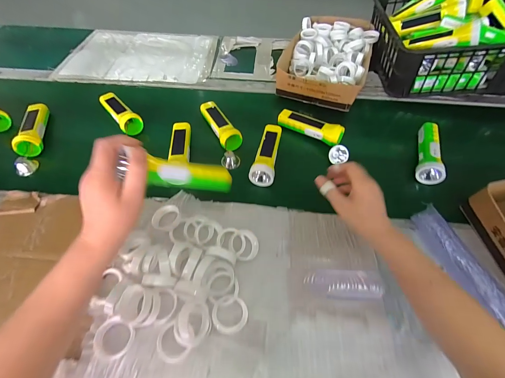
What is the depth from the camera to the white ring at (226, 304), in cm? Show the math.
Opposite edges: (229, 295), (229, 335)
Real span across the view ~ 6.2 cm
Apparent span = 335 - 295 = 40 px
Focal length ~ 250 px
Distance = focal length * real span / apparent span = 250 * 6.2 / 40 = 38.8 cm
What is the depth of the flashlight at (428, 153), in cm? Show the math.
Opposite edges: (430, 122), (430, 185)
Real span across the view ~ 14.5 cm
Apparent span = 185 - 122 = 63 px
Distance = focal length * real span / apparent span = 250 * 14.5 / 63 = 57.5 cm
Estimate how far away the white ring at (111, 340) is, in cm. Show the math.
Opposite edges: (125, 321), (99, 357)
Real span across the view ~ 6.6 cm
Apparent span = sqrt((125 - 99)**2 + (357 - 321)**2) = 44 px
Distance = focal length * real span / apparent span = 250 * 6.6 / 44 = 37.5 cm
